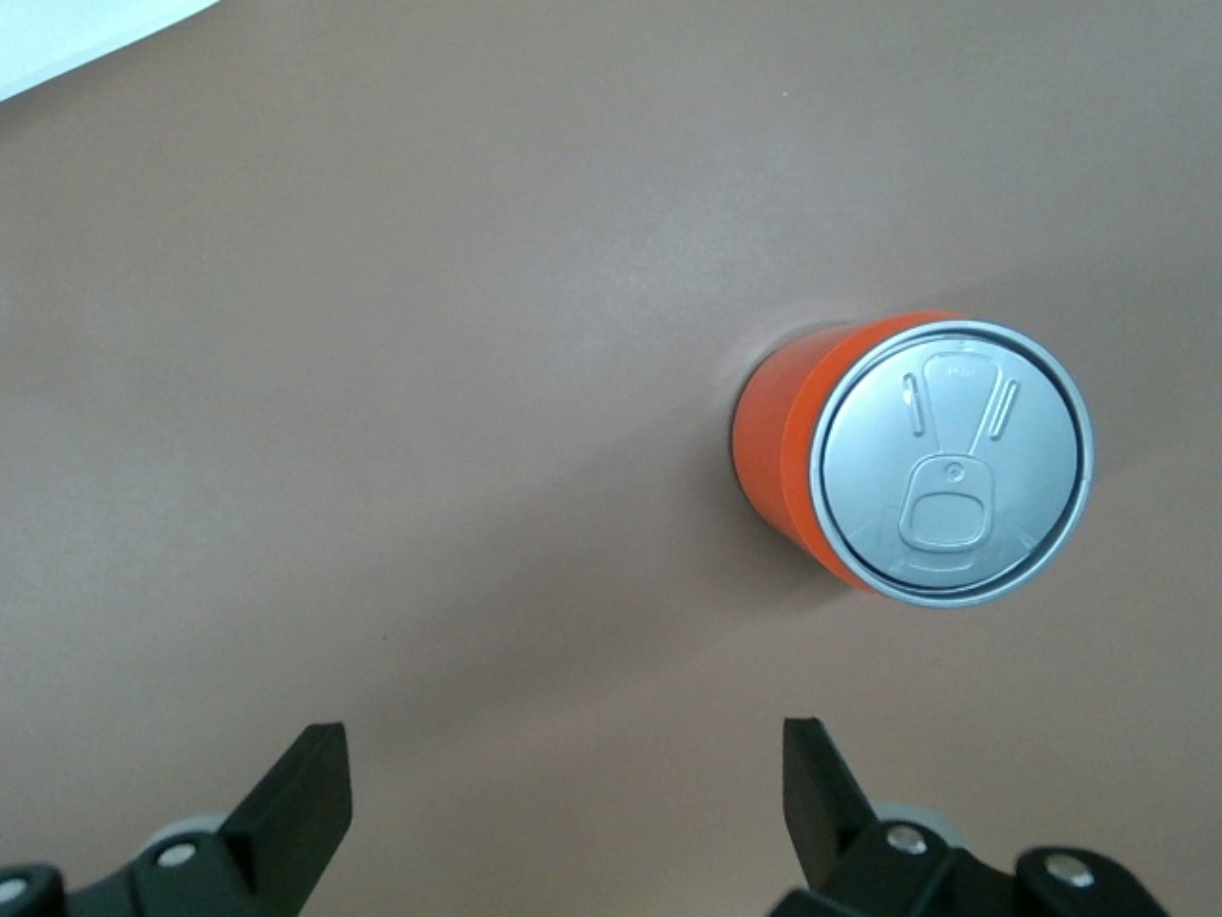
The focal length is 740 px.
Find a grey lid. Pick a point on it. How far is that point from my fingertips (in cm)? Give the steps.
Where the fingertips would meet: pixel (567, 730), depth ≈ 16.4 cm
Grey lid: pixel (951, 449), depth ≈ 42.0 cm
Ahead = object depth − fingertip depth = 42.0 − 16.4 = 25.6 cm
Right of the fingertips ≈ 20.3 cm
Down from the fingertips ≈ -6.6 cm
Straight-line distance = √(ahead² + right² + down²) = √(25.6² + 20.3² + (-6.6)²) = 33.3 cm
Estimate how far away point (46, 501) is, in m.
0.617
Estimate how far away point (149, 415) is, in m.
0.609
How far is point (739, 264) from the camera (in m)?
0.599
